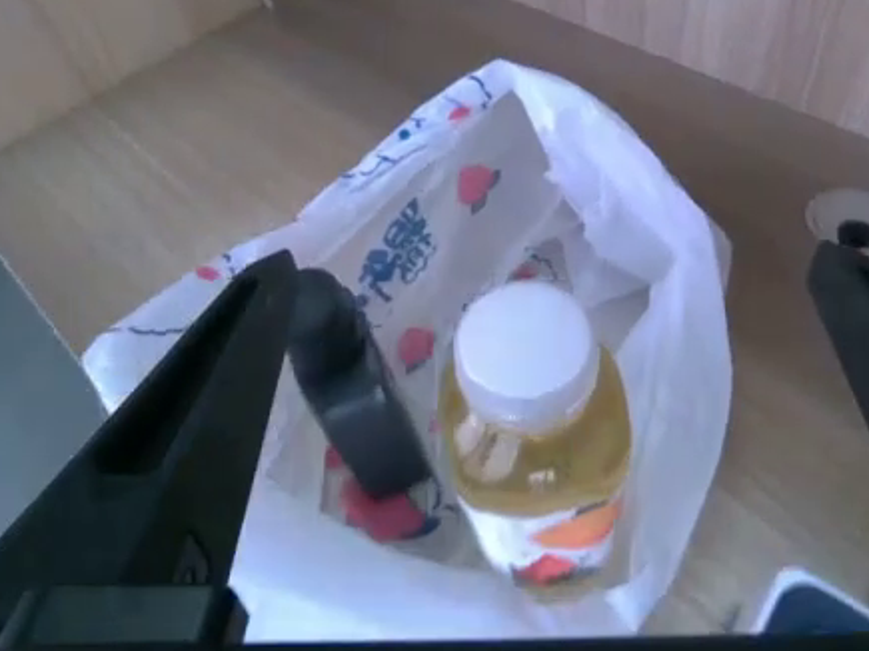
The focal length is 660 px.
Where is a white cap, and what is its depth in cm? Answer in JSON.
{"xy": [526, 350], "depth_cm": 17.1}
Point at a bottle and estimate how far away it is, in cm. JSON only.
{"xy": [534, 416], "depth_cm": 17.1}
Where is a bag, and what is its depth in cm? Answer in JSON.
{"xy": [512, 186], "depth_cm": 40.6}
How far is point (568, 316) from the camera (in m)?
0.175
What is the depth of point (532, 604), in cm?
24.0
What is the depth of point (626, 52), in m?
0.570
